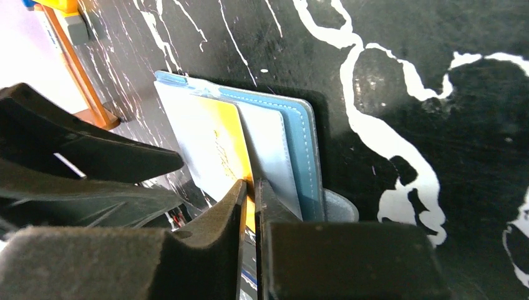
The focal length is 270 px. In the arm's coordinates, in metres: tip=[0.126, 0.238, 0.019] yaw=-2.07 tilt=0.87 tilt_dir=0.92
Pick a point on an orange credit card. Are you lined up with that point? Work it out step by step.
Orange credit card: at (226, 144)
Where the gripper would land if it went straight down: (264, 175)
Offset right in the picture ≈ -0.022 m
Offset up in the picture ≈ 0.014 m
Picture right, in the arm's axes = (cos(yaw), sin(yaw)) = (cos(-2.07), sin(-2.07)) = (-0.479, -0.878)
Picture up, in the arm's axes = (-sin(yaw), cos(yaw)) = (0.878, -0.479)
Move = offset right * picture right + offset up * picture up = -0.022 * (-0.479, -0.878) + 0.014 * (0.878, -0.479) = (0.023, 0.013) m
New position = tip + move = (0.126, 0.238) + (0.023, 0.013) = (0.149, 0.251) m
Length of the move = sqrt(0.023^2 + 0.013^2) = 0.026 m
Lined up (within 0.02 m)? 0.026 >= 0.02, so no
